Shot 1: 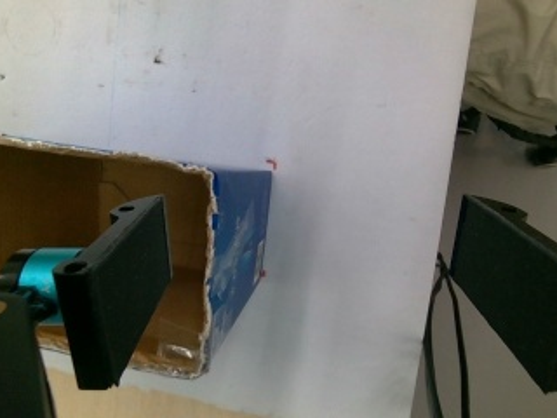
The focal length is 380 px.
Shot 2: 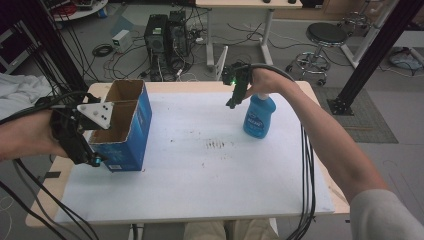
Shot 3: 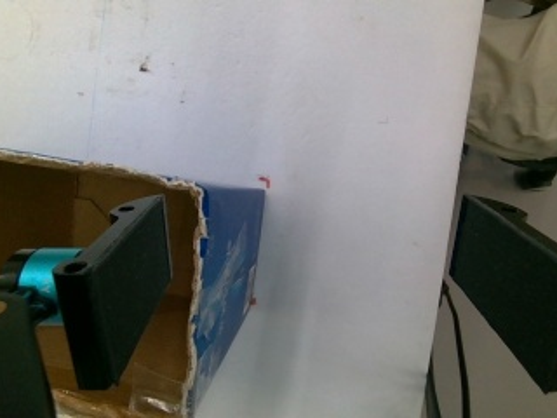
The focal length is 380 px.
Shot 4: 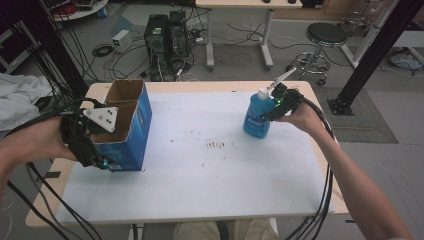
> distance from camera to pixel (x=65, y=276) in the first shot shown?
I'd say 6.7cm.
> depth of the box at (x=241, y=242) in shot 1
About 22.4cm from the camera.
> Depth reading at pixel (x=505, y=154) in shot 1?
Depth: 97.6cm.
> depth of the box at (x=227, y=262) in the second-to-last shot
Around 18.2cm.
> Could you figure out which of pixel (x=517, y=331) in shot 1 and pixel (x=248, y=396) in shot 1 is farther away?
Probably pixel (x=248, y=396) in shot 1.
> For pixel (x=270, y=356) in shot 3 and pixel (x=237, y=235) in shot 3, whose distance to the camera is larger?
That's pixel (x=270, y=356) in shot 3.
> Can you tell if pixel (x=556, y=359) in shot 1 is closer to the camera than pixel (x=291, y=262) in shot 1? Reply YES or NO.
YES.
